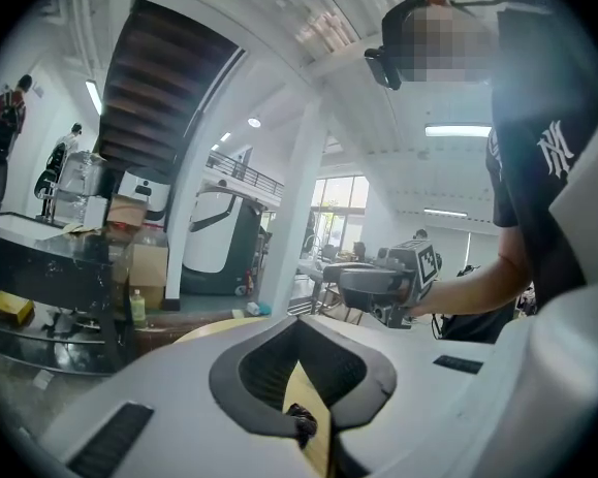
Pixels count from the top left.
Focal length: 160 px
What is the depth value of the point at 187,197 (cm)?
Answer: ~91.9 centimeters
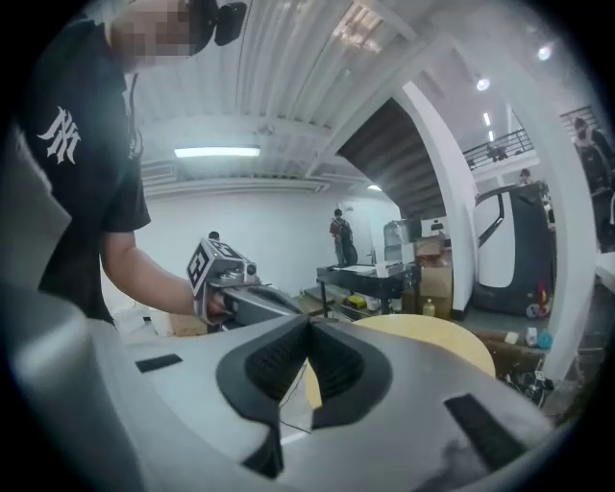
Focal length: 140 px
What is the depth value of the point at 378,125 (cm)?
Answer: ~162.0 centimeters
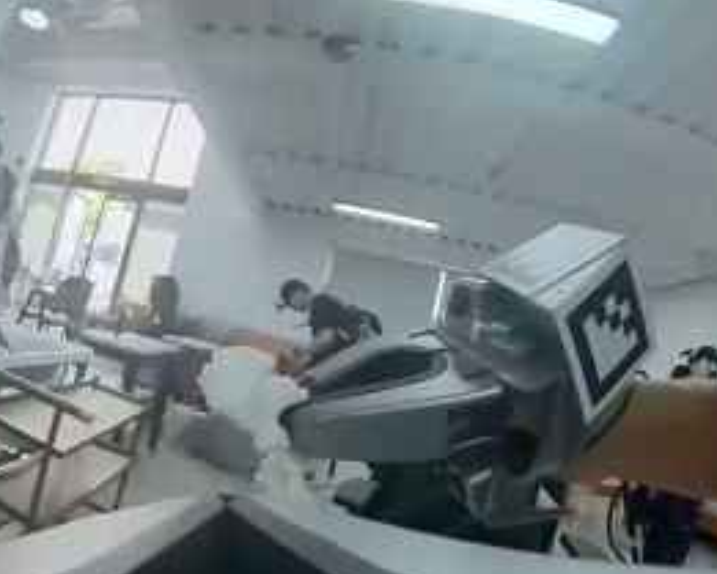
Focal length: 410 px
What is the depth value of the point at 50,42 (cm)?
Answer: ~449.3 centimeters
